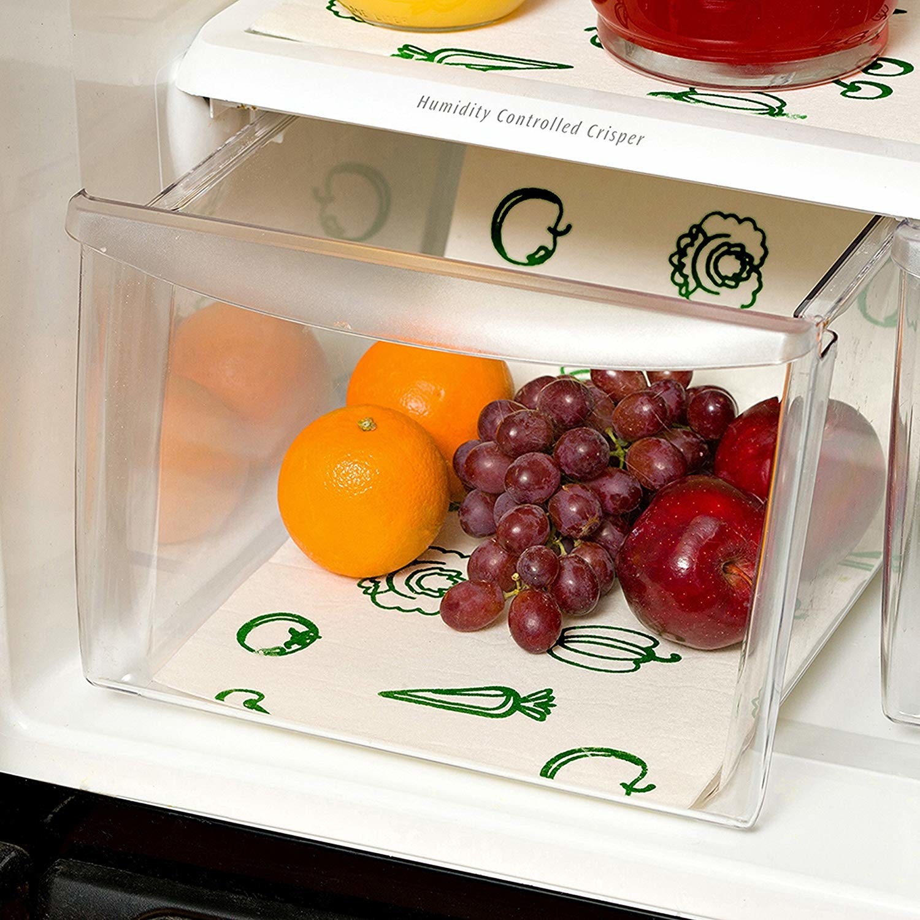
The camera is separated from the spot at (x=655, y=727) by 84 cm.
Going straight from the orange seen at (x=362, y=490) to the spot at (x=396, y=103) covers 18 cm.
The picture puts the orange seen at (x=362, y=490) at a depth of 89 cm.
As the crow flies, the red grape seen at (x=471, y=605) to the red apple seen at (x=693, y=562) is 11 cm.
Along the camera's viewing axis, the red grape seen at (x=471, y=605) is 89 cm out.
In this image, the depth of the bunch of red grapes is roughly 90 cm.
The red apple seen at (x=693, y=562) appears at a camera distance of 85 cm.
